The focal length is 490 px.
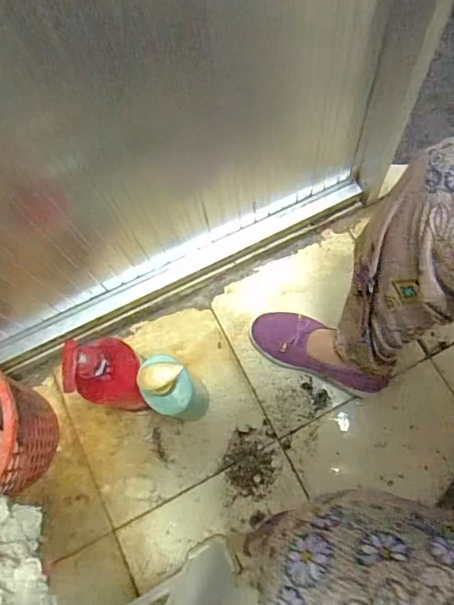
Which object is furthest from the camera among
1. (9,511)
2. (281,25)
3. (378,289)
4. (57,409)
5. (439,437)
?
(57,409)

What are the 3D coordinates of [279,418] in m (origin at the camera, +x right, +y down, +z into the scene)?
(0.091, 0.199, 0.828)

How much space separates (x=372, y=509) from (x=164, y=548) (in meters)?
0.535

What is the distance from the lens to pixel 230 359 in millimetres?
869

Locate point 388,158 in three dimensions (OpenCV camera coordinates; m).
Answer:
(0.284, -0.253, 0.826)

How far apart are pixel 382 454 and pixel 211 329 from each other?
1.196 ft

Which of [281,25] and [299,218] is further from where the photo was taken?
[299,218]

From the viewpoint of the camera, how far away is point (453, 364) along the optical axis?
31.82 inches

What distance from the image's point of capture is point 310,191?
34.01 inches

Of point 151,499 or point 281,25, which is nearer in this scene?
point 281,25

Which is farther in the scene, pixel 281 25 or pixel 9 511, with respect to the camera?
pixel 281 25

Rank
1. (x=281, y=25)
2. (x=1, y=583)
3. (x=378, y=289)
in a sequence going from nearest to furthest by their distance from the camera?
(x=1, y=583) → (x=378, y=289) → (x=281, y=25)

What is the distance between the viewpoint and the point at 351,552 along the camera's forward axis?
32.2 cm

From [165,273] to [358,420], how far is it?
0.417 meters

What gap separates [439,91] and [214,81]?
51.2 cm

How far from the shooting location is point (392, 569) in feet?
1.035

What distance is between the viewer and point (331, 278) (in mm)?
881

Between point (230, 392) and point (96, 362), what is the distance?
10.96 inches

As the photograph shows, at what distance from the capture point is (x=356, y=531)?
33.2 cm

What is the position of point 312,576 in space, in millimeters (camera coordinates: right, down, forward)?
(56, 180, 317)

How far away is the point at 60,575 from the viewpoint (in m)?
0.807

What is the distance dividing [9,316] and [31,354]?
0.096 meters

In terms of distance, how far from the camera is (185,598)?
63.9 cm
